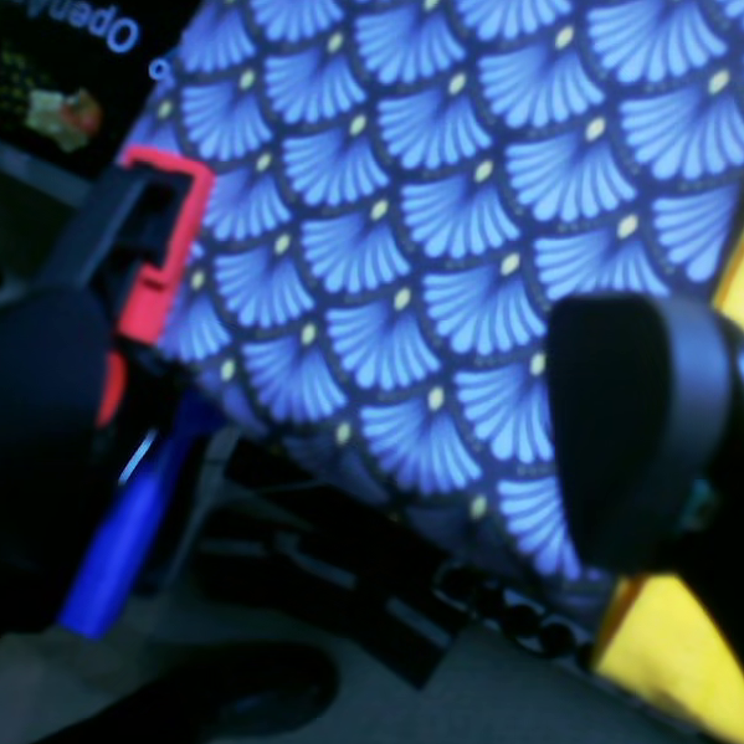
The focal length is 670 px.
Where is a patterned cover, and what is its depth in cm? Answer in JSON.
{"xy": [480, 98], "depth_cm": 18.2}
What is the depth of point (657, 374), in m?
0.069
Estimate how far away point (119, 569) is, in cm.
24.9
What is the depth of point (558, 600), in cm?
16.4
